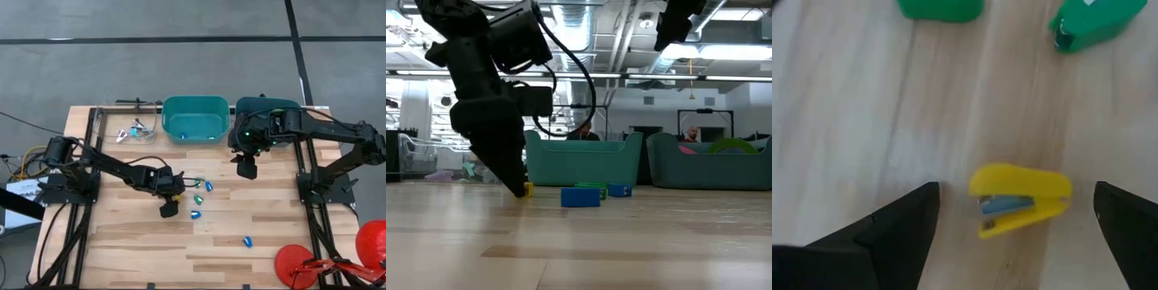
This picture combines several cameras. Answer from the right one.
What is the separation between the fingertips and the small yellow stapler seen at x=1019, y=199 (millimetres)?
11 mm
